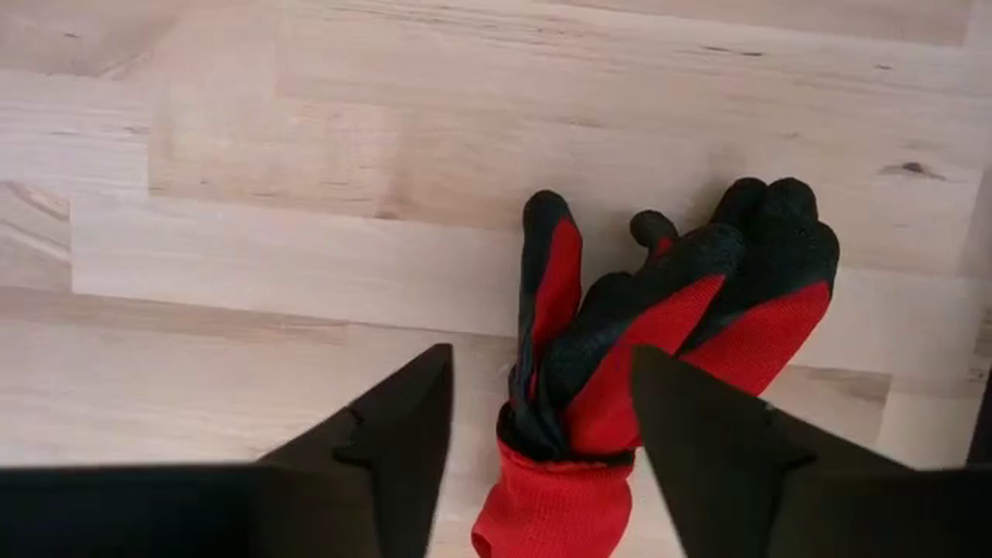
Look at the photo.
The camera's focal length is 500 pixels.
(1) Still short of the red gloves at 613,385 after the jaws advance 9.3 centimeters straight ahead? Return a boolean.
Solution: false
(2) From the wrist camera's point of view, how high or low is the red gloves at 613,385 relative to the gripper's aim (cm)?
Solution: 3.0 down
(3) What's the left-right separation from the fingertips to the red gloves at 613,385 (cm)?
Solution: 2.6 right
